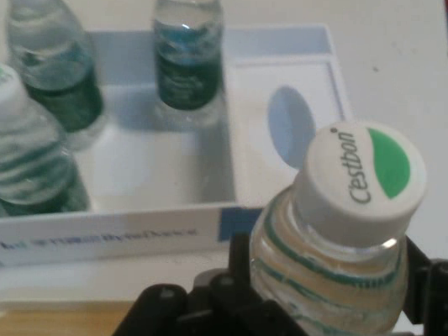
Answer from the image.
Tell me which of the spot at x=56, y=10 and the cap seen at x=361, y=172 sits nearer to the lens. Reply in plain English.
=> Of the spot at x=56, y=10 and the cap seen at x=361, y=172, the shallower in depth is the cap seen at x=361, y=172.
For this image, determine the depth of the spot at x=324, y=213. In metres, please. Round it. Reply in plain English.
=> In this image, the depth of the spot at x=324, y=213 is roughly 0.14 m.
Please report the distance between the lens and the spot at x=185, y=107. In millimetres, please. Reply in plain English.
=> The spot at x=185, y=107 appears at a camera distance of 476 mm.
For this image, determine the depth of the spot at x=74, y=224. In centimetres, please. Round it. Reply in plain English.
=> The camera is separated from the spot at x=74, y=224 by 37 cm.
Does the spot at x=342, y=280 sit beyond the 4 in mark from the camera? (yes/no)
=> Yes.
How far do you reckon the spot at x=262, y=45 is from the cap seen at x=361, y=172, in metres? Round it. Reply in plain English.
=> The 3D distance between the spot at x=262, y=45 and the cap seen at x=361, y=172 comes to 0.38 m.
